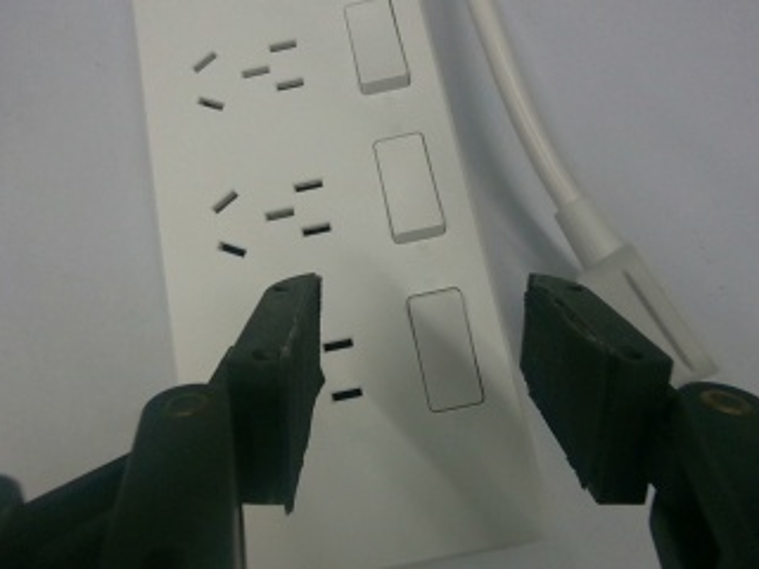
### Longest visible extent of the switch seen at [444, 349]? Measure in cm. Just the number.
2.9

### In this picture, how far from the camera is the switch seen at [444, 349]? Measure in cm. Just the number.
12.9

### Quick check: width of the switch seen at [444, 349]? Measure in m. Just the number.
0.014

